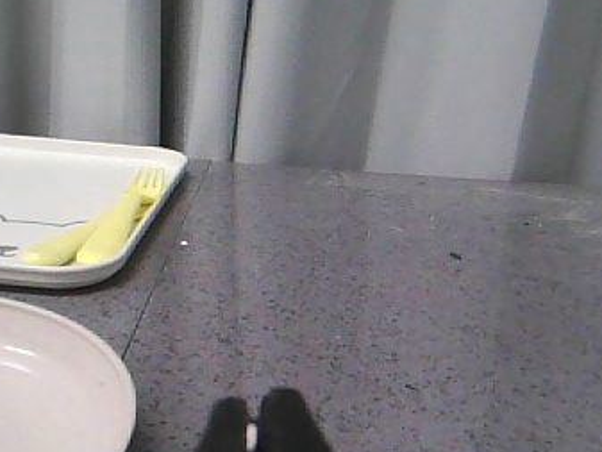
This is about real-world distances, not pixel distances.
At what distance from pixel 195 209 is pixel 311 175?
0.442 feet

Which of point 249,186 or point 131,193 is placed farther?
point 249,186

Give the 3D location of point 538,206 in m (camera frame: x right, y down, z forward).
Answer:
(0.174, -0.015, 0.659)

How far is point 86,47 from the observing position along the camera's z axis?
0.700m

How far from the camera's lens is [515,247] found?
564 mm

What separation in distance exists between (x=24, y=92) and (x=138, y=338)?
1.358 ft

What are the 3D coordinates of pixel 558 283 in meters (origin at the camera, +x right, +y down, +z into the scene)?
(0.146, 0.032, 0.510)

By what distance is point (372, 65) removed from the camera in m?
0.721

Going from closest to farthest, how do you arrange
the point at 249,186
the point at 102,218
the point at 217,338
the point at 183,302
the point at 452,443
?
the point at 452,443, the point at 217,338, the point at 183,302, the point at 102,218, the point at 249,186

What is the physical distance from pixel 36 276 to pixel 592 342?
27.3cm

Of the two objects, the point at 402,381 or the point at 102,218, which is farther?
the point at 102,218

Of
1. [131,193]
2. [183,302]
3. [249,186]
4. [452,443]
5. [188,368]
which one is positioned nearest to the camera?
[452,443]

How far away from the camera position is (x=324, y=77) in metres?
0.717

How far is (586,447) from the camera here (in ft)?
1.125

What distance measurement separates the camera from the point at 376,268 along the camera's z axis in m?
0.509

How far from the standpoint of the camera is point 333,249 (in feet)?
1.752

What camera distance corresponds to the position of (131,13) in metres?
0.681

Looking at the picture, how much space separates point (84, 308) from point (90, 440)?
0.460 feet

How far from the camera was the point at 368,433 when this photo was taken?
1.108ft

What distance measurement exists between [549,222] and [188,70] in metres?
0.304

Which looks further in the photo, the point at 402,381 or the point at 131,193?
the point at 131,193

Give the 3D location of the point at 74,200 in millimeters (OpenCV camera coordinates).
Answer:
(-150, -16, 573)
